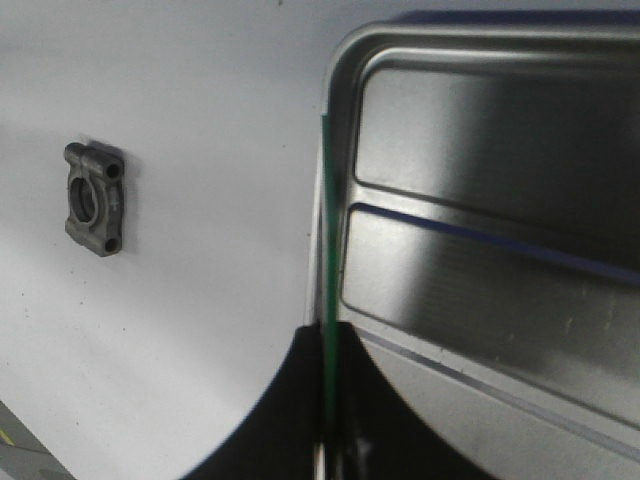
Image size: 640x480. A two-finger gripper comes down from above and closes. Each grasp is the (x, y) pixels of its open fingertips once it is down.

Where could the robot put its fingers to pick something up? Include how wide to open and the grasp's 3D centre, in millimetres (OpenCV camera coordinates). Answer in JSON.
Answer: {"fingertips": [[103, 272], [108, 120]], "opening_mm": 87, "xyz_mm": [-111, -14, 260]}

